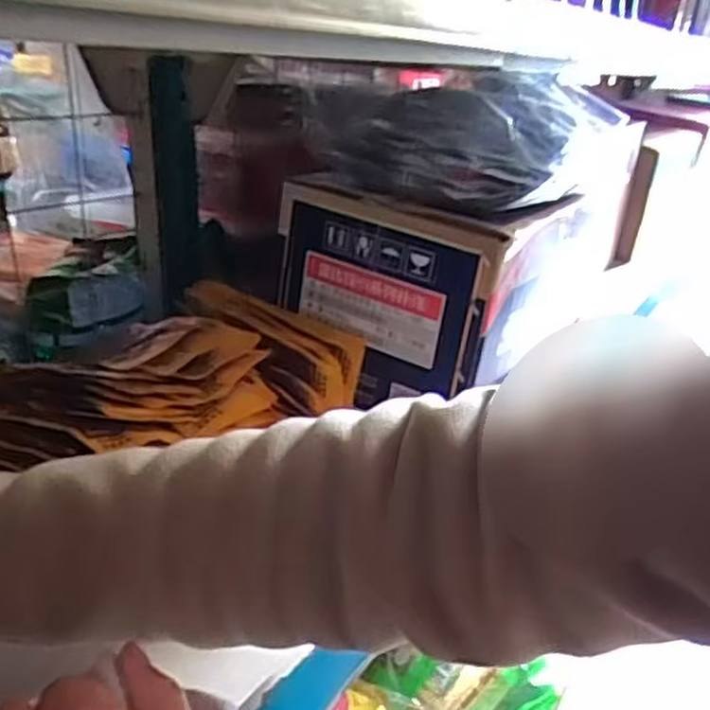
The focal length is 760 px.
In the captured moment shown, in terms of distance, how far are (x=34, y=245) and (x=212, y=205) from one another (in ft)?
0.94

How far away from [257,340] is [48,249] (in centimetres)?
53.4

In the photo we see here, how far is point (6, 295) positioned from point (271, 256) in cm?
35.5

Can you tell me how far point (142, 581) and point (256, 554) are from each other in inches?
1.96

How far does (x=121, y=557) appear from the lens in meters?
0.31

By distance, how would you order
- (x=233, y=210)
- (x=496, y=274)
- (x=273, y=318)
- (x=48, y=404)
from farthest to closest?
(x=233, y=210), (x=273, y=318), (x=496, y=274), (x=48, y=404)

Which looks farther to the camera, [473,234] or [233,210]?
[233,210]

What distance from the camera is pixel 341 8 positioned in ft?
1.10

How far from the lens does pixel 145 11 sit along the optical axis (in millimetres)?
241

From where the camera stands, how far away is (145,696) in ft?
0.94

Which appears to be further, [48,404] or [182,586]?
[48,404]

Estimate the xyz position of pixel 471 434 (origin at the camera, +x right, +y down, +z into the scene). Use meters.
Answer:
(0.048, 0.033, 0.314)

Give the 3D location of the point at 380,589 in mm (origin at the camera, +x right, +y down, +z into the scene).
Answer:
(10, 97, 315)

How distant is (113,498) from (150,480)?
0.055ft

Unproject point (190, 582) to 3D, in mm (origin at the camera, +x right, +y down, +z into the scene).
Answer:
(-68, 94, 313)

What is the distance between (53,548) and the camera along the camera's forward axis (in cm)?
31.2

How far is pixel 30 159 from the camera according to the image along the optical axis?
3.466ft

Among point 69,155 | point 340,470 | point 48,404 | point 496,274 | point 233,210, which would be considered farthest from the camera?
point 69,155

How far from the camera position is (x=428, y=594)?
0.31 meters

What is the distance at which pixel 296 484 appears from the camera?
312 millimetres

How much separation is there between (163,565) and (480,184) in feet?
1.16

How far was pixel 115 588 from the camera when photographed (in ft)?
1.03

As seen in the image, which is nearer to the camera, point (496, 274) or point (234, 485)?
point (234, 485)
